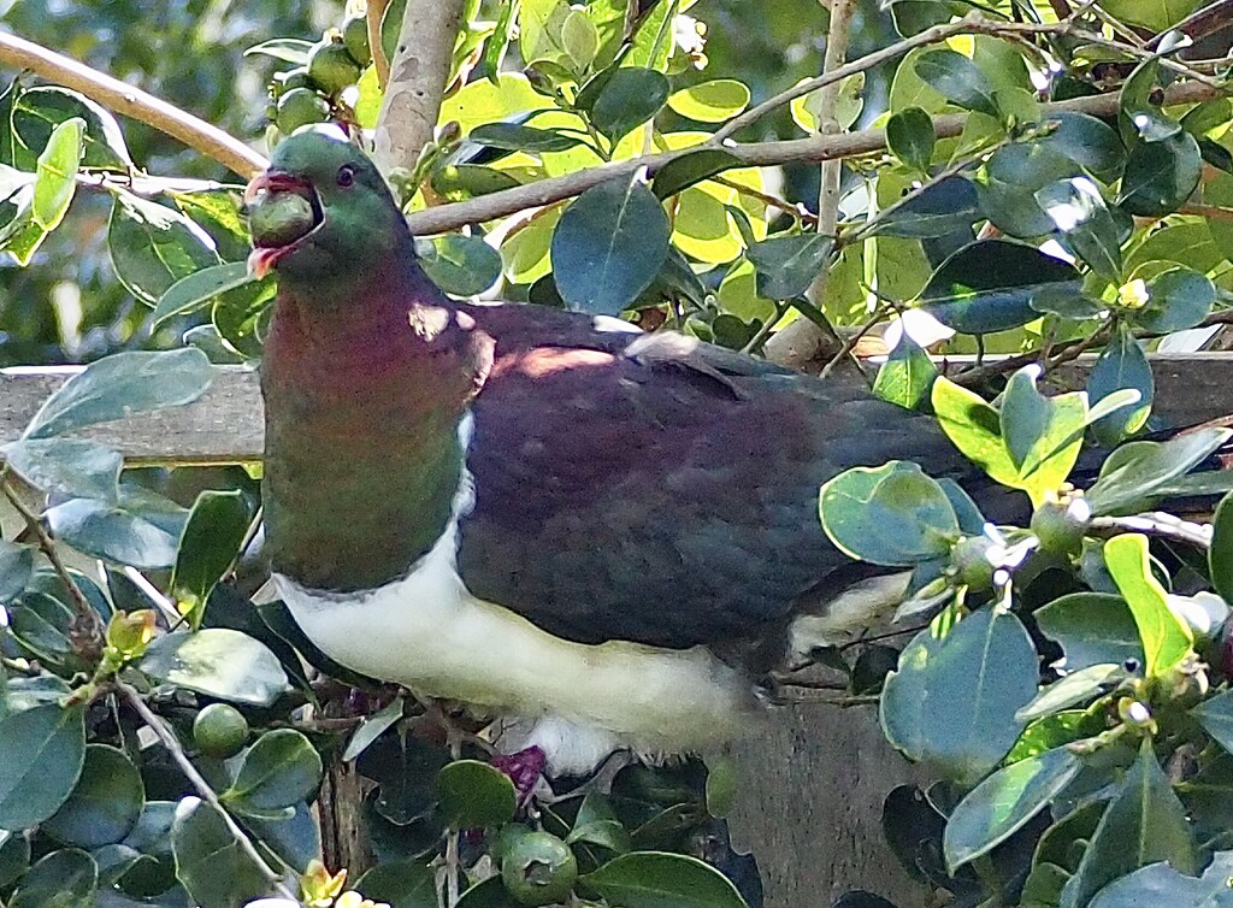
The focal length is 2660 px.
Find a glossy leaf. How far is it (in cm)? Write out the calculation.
Pixel: (123, 389)
Opposite edges: (28, 425), (212, 366)
Size in the image = sqrt((212 - 28)^2 + (425 - 366)^2) = 193 px
Real size ≈ 7.0 cm
Depth = focal length * real size / size in the image = 2660 * 7.0 / 193 = 96.5 cm
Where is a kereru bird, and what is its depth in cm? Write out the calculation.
Pixel: (543, 489)
Opposite edges: (271, 341), (863, 624)
Size in the image = sqrt((863 - 271)^2 + (624 - 341)^2) = 656 px
Real size ≈ 27.7 cm
Depth = focal length * real size / size in the image = 2660 * 27.7 / 656 = 112.3 cm
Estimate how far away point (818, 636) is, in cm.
117.7
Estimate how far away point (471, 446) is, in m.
1.115
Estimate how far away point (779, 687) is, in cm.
117.7
